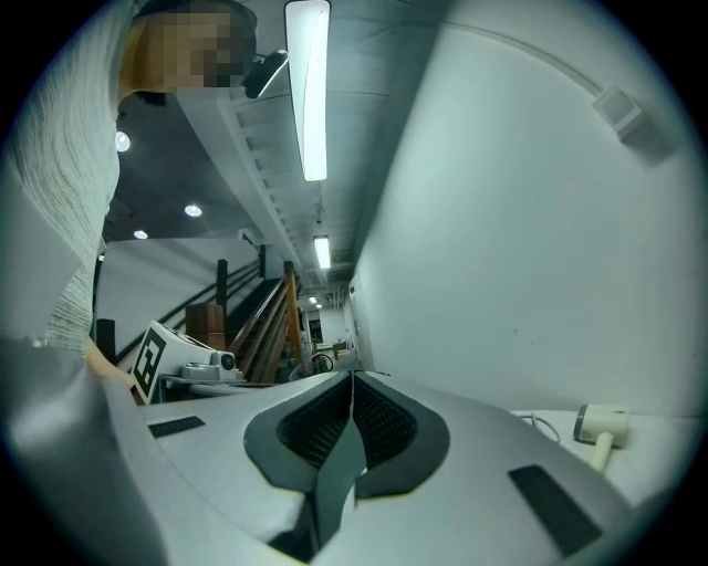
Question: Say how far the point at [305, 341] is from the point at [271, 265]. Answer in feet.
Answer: 7.3

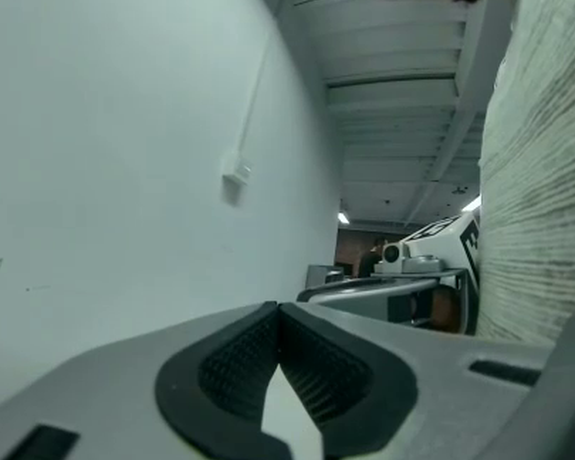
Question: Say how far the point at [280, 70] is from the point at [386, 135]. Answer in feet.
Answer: 6.3

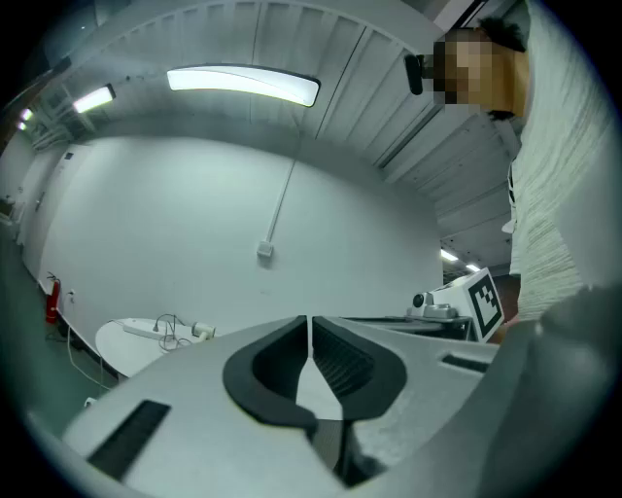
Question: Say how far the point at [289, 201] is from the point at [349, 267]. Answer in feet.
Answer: 2.2

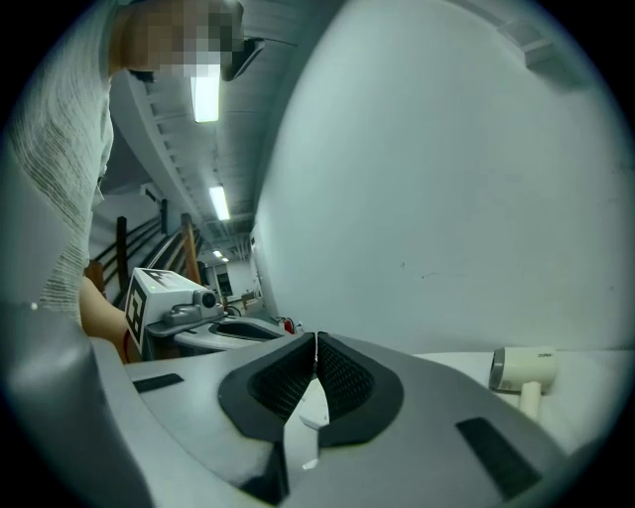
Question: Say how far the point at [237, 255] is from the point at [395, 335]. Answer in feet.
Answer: 12.9

